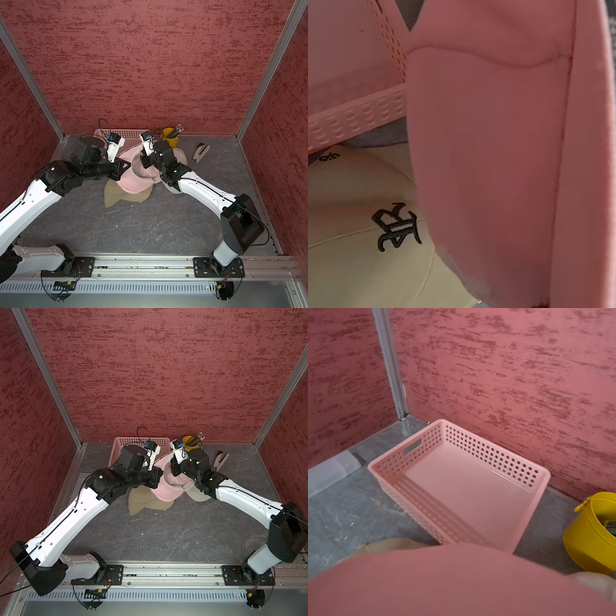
1. Less than 23 centimeters from the camera: is that where the beige cap located at x=327, y=269 is?
No
2. how far apart the beige cap located at x=327, y=269 and the spot at pixel x=314, y=189
Report lengths in centimeters.
7.1 centimeters
3. Give me the direct distance from the spot at pixel x=614, y=272 to the spot at pixel x=608, y=125. Report lengths in centimeters.
2.2 centimeters
